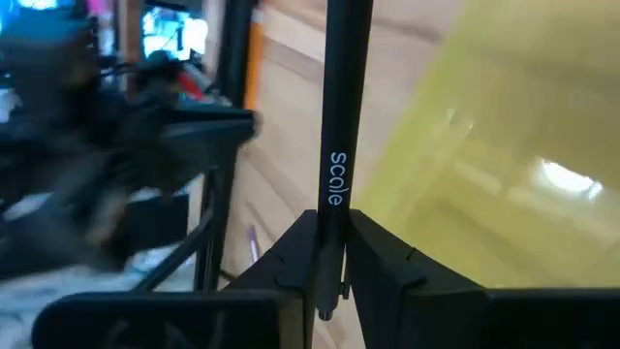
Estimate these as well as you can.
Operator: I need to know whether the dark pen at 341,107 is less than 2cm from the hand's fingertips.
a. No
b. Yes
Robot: a
